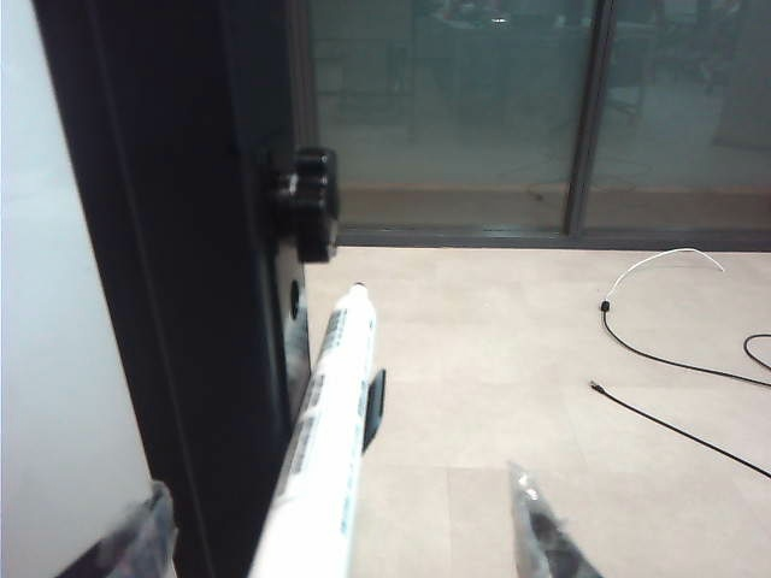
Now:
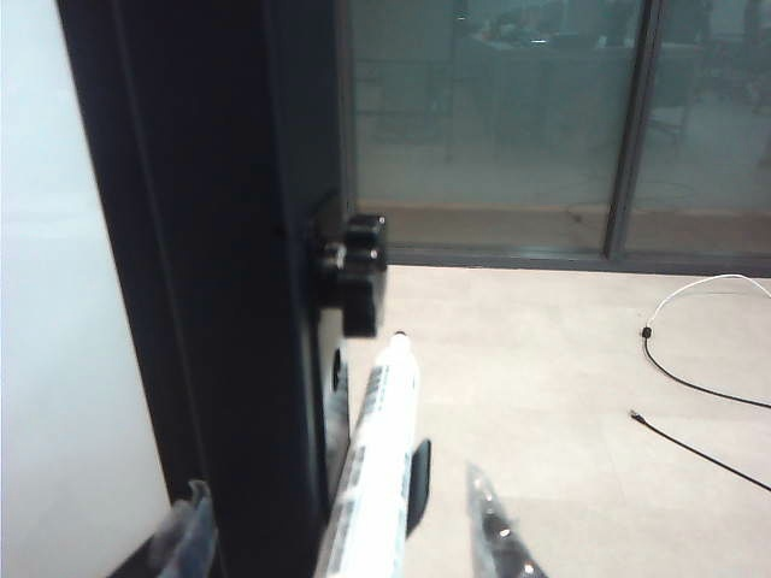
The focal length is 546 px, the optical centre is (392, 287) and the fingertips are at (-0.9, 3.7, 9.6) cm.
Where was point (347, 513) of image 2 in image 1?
[307, 427]
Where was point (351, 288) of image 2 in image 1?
[303, 212]
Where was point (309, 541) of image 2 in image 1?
[273, 453]
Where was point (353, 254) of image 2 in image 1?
[305, 181]
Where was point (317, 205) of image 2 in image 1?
[270, 135]
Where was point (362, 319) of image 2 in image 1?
[314, 242]
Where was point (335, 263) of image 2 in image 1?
[288, 190]
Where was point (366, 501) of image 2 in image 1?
[326, 417]
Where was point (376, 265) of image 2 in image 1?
[327, 192]
